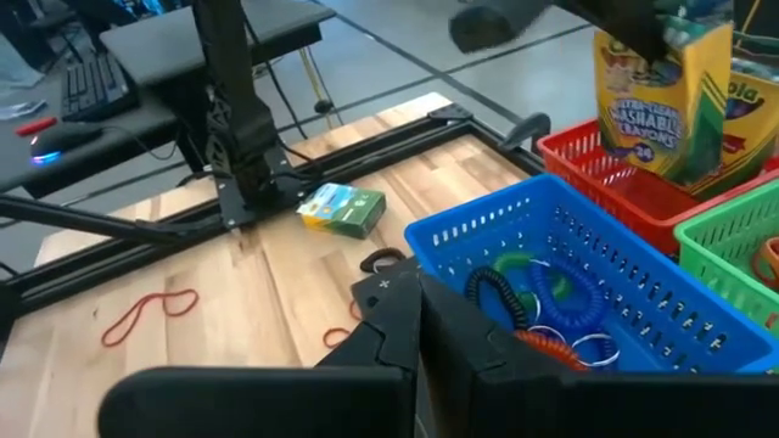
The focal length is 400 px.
Question: Which horizontal direction in the frame leads the green basket @ column 721, row 237 to the blue basket @ column 537, row 219?
Answer: Left

Question: For a robot that picked up the box @ column 342, row 211, which way would it carry it to reach the blue basket @ column 537, row 219, left or right in the frame?
Answer: Right

Question: Is the box @ column 342, row 211 farther from or closer to the camera than the blue basket @ column 537, row 219? State which.
Answer: Farther

Question: To get the green basket @ column 721, row 237 over to the box @ column 342, row 211, would it have to move closer to the camera or farther from the camera?
Answer: Farther

